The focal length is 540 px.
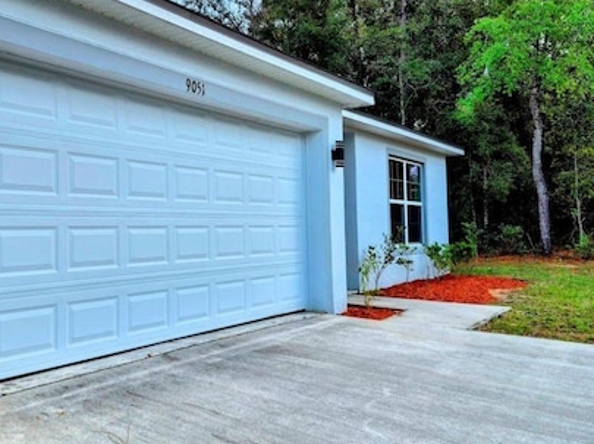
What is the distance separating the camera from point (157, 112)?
16.4 feet

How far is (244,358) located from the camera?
188 inches

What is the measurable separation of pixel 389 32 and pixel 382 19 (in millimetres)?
2495

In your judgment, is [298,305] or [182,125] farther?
[298,305]

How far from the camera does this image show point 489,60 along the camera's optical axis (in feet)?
44.8

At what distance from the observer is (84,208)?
4.35 metres

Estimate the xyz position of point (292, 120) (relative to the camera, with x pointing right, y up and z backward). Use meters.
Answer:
(-0.06, 1.22, -6.52)

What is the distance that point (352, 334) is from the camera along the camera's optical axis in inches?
229

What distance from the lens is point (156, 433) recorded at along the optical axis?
3097 mm

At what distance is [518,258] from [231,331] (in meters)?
12.1

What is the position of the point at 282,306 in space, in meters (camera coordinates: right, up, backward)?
(-0.19, -1.04, -6.79)

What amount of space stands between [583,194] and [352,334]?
12.6 m

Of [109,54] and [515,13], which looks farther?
[515,13]

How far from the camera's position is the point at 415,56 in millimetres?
15108

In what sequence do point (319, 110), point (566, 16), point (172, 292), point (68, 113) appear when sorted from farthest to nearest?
1. point (566, 16)
2. point (319, 110)
3. point (172, 292)
4. point (68, 113)

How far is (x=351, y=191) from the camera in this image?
8944 millimetres

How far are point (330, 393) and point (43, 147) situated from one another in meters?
2.81

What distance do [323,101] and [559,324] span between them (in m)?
3.91

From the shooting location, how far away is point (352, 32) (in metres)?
16.6

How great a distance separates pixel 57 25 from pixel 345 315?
15.5 ft

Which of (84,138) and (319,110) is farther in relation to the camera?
(319,110)

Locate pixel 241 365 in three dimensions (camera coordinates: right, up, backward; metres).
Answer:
(-0.47, -1.18, -4.54)

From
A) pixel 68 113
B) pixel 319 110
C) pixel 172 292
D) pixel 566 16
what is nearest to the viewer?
pixel 68 113
